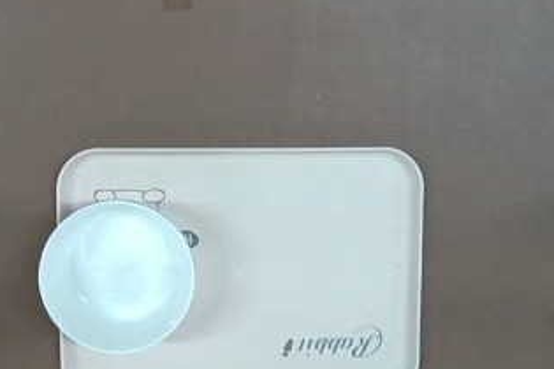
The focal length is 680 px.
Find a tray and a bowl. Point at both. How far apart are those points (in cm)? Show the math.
Tray: pixel (301, 236), depth ≈ 57.9 cm
Bowl: pixel (116, 264), depth ≈ 56.2 cm
Gap in the image plane ≈ 15.6 cm
Depth gap = 57.9 - 56.2 = 1.7 cm
Straight-line distance = √(gap in the image plane² + depth gap²) = √(15.6² + 1.7²) = 15.7 cm
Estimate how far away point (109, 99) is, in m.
0.567
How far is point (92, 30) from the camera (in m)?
0.562
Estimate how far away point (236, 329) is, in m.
0.584
